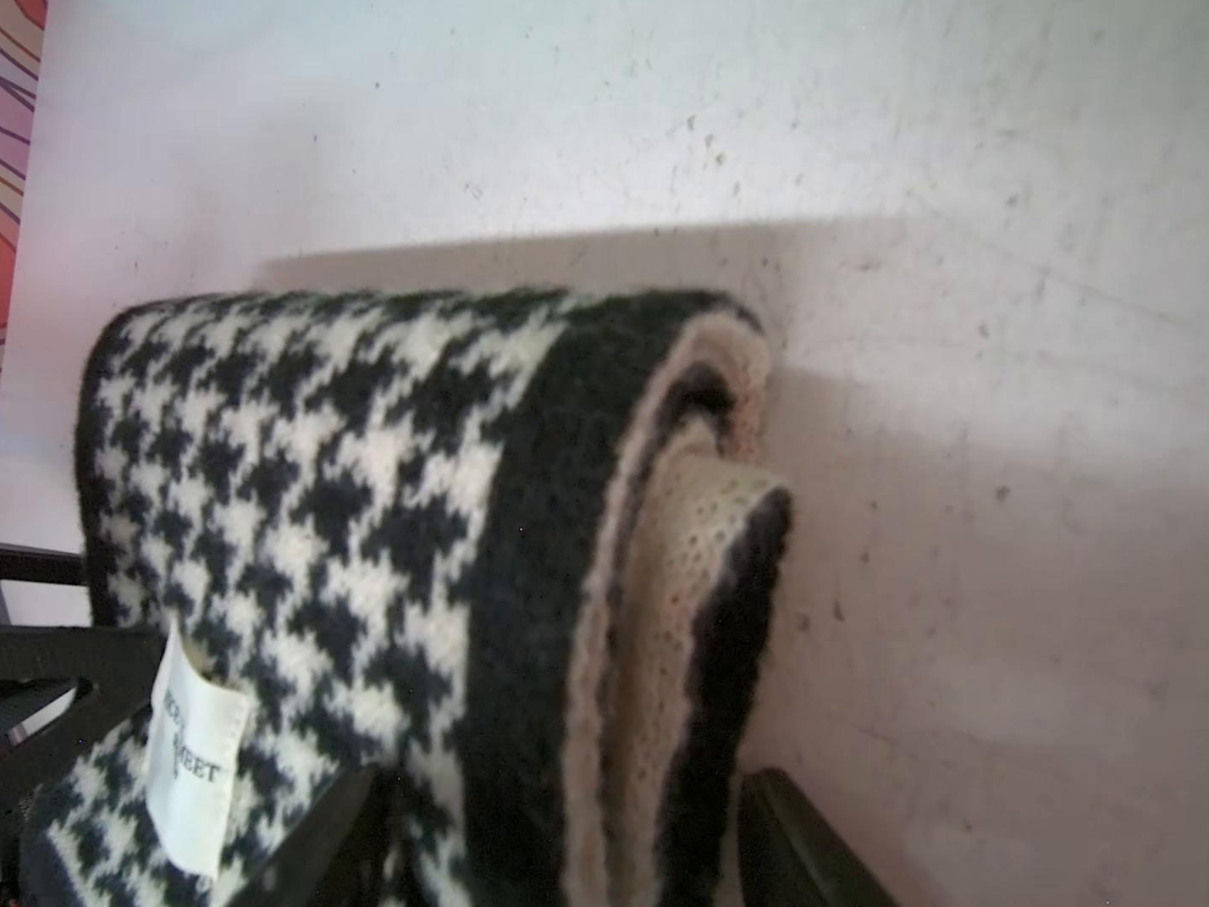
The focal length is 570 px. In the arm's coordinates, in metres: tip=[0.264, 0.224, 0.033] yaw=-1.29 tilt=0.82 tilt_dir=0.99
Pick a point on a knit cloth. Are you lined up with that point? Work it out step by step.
Knit cloth: at (433, 505)
Spot straight below the gripper: (577, 802)
Error right in the picture ≈ -0.010 m
Error up in the picture ≈ 0.045 m
Picture right, in the arm's axes = (cos(yaw), sin(yaw)) = (cos(-1.29), sin(-1.29)) = (0.277, -0.961)
Picture up, in the arm's axes = (-sin(yaw), cos(yaw)) = (0.961, 0.277)
Move = error right × picture right + error up × picture up = -0.010 × (0.277, -0.961) + 0.045 × (0.961, 0.277) = (0.040, 0.022) m
New position = tip + move = (0.264, 0.224) + (0.040, 0.022) = (0.304, 0.246) m
Distance to move = √(0.040² + 0.022²) = 0.046 m
Lined up (within 0.02 m)? 0.046 ≥ 0.02, so no
